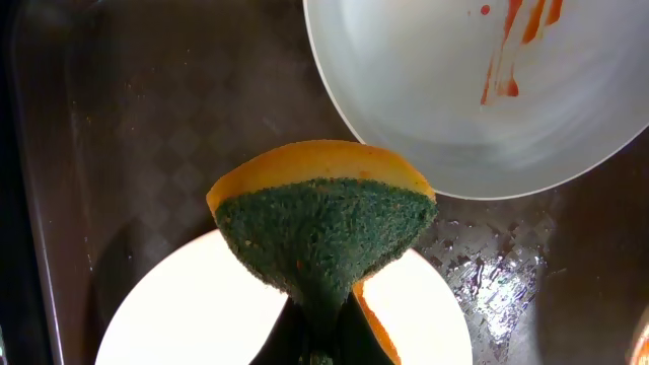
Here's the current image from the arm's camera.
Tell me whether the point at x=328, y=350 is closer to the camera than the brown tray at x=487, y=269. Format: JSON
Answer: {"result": true}
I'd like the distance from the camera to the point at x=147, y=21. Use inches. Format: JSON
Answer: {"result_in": 5.8}
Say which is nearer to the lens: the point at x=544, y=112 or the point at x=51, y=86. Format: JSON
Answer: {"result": "point at x=51, y=86"}
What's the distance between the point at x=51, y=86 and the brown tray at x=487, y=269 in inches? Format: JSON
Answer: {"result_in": 9.4}
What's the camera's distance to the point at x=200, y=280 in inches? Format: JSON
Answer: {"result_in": 6.0}
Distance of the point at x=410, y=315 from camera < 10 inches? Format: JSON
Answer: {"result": true}
